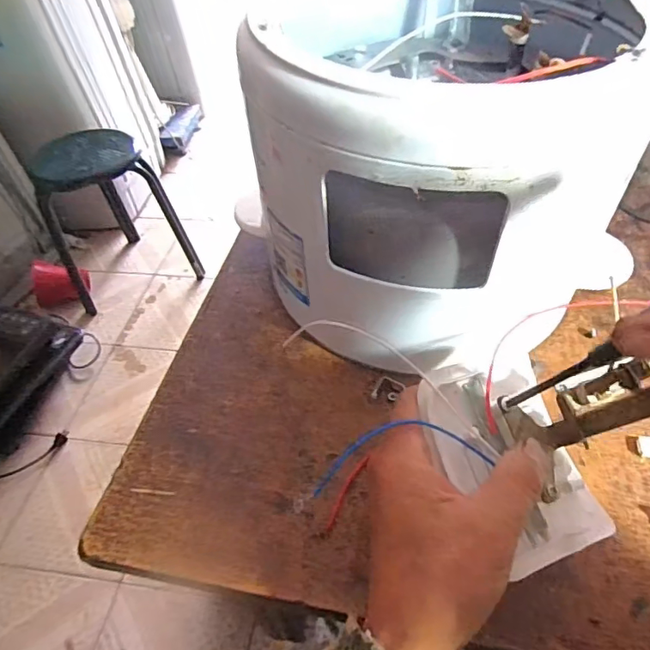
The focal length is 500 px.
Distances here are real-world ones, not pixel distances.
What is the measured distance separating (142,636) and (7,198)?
1.158m

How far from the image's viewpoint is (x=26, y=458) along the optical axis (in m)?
1.137

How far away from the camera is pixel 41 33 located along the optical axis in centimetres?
133.2

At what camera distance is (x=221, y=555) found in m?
0.294

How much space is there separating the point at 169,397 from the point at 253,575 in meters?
0.138

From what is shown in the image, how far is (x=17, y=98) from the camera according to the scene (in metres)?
1.366

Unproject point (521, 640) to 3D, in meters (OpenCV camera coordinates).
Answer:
(0.105, 0.169, 0.262)

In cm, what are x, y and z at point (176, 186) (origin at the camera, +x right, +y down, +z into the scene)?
(-58.2, -54.5, 201.0)

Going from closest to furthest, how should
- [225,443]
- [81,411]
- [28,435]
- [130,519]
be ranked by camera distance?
[130,519], [225,443], [28,435], [81,411]

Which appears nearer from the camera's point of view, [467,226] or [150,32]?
[467,226]

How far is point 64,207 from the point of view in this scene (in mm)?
1541

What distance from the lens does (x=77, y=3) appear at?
57.24 inches

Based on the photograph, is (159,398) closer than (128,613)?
Yes

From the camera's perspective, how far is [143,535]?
11.87 inches

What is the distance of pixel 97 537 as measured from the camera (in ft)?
0.990

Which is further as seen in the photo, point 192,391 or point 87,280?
point 87,280

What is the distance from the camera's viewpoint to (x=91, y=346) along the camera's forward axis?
1.350 metres

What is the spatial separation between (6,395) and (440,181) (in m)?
1.163

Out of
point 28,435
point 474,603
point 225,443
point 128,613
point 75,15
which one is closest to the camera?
point 474,603

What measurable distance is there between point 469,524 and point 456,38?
14.03 inches

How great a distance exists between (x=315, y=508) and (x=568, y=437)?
0.153 meters

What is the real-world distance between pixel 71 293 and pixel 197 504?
1.243m

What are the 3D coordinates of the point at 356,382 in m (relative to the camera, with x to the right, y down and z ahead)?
(0.024, 0.042, 0.365)
